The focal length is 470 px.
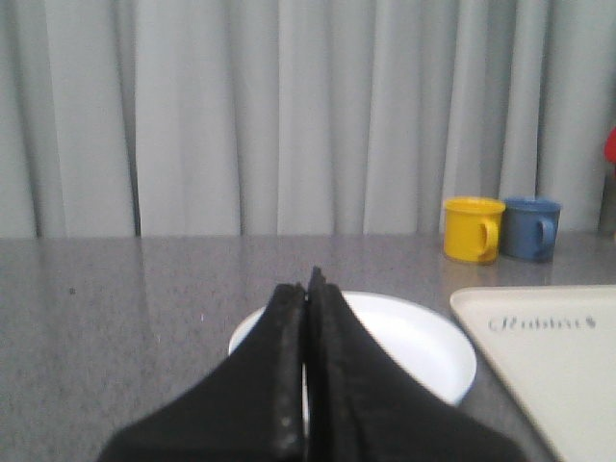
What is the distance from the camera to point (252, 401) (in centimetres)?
6.7

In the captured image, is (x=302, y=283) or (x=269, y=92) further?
(x=269, y=92)

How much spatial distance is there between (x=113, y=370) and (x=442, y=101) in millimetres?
571

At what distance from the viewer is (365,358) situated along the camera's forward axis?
83 millimetres

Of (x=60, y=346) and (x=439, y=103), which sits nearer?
(x=60, y=346)

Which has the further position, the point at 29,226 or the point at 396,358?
the point at 29,226

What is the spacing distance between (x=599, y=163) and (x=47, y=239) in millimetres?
855

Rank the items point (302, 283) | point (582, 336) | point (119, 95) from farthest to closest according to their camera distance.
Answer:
point (119, 95)
point (302, 283)
point (582, 336)

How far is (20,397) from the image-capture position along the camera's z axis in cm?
33.2

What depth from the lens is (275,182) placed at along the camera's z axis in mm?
724

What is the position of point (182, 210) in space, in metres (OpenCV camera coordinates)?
(-0.192, 0.001, 0.718)

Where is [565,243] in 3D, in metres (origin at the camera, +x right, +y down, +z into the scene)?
(0.376, 0.049, 0.696)

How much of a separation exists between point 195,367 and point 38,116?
1.689 feet

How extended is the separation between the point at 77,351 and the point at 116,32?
0.464 meters

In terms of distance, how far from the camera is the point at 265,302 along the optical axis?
0.487 meters

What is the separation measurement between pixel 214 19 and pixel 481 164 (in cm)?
44.6

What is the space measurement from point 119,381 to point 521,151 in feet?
2.061

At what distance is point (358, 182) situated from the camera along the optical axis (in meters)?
0.731

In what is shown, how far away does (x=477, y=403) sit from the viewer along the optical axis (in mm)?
326

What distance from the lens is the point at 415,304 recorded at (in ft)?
1.591

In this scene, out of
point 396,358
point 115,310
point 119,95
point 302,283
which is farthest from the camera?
point 119,95

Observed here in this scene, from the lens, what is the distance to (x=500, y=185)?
2.434 feet

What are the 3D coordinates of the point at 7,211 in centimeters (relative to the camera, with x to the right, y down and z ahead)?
(-44.8, 0.2, 70.6)
